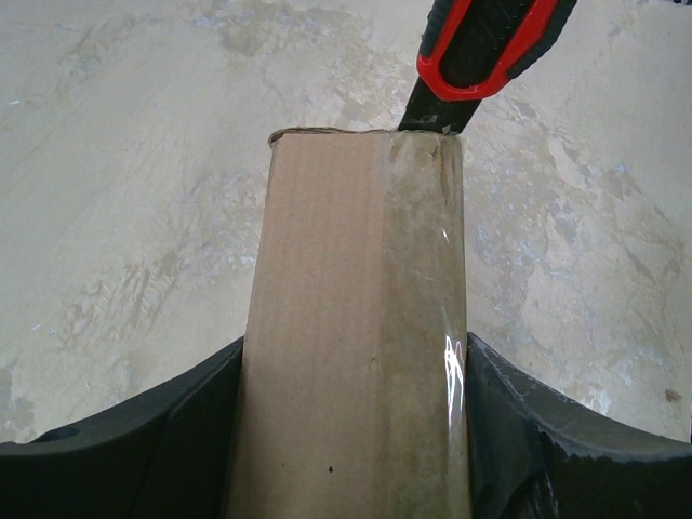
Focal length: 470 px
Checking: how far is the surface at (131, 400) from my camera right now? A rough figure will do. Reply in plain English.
Somewhere near 94 mm.
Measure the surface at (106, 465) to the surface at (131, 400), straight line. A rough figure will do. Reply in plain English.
Somewhere around 31 mm.
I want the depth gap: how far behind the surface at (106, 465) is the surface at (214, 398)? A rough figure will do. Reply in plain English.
42 mm, approximately.
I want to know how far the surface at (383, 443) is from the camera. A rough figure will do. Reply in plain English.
That's 112 mm.
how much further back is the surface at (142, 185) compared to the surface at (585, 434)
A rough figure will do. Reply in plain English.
Roughly 302 mm.
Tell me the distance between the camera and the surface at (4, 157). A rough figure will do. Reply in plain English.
Close to 390 mm.
